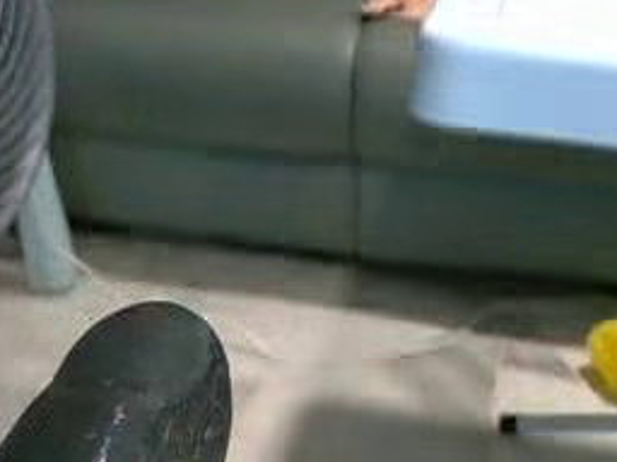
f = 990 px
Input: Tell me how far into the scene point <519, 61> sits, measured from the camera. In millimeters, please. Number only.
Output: 424
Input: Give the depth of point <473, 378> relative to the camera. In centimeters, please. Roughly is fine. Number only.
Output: 136
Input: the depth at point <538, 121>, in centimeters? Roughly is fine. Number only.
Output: 44
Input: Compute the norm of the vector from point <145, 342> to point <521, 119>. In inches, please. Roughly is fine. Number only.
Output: 14
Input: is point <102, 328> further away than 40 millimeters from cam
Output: yes
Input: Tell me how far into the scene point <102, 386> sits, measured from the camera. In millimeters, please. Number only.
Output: 80
